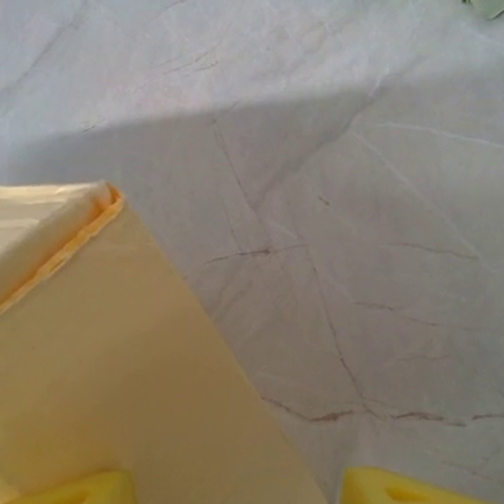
Quick check: is the gripper on the right side of the cardboard located at (85, 365)? (yes/no)
yes
To avoid the cardboard located at (85, 365), does the gripper need to move down or up in the image?
down
